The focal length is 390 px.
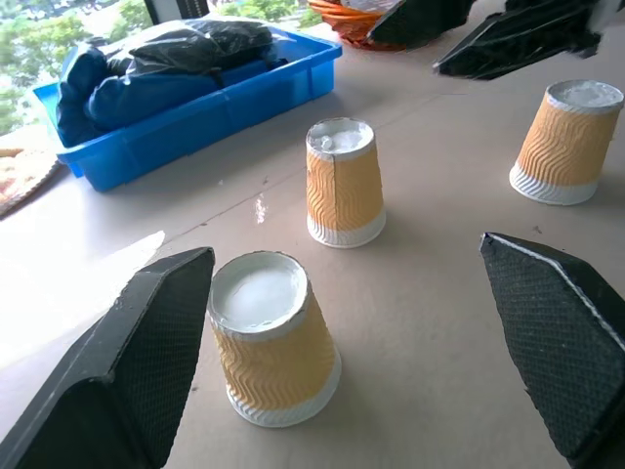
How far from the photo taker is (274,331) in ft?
0.560

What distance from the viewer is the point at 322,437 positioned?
20.2cm

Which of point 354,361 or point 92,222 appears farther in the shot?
point 92,222

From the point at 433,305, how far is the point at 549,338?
192 mm

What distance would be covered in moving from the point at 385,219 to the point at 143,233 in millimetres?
218

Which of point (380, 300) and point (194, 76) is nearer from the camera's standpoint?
point (380, 300)

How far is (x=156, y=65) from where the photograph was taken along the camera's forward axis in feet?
1.304

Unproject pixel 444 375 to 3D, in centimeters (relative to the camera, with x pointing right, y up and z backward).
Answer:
(7.6, -8.0, -22.3)

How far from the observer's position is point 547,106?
30.1cm

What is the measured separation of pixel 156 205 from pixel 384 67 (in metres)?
0.397

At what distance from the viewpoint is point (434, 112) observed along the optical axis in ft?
1.490

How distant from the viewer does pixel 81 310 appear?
11.36 inches

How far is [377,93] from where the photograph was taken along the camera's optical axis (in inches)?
20.00

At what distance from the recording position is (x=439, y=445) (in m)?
0.195

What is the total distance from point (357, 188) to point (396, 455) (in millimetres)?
176

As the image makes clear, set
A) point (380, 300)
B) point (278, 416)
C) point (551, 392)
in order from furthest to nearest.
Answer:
1. point (380, 300)
2. point (278, 416)
3. point (551, 392)

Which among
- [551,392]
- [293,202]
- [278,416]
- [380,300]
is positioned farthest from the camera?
[293,202]

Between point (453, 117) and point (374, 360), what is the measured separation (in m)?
0.325

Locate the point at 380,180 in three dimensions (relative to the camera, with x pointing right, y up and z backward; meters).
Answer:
(0.052, 0.046, -0.304)

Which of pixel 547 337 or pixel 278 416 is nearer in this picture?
pixel 547 337

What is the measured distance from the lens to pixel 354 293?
0.892 feet

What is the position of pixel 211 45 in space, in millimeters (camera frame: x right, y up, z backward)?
(-120, 224, -438)

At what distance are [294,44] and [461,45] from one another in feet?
1.225
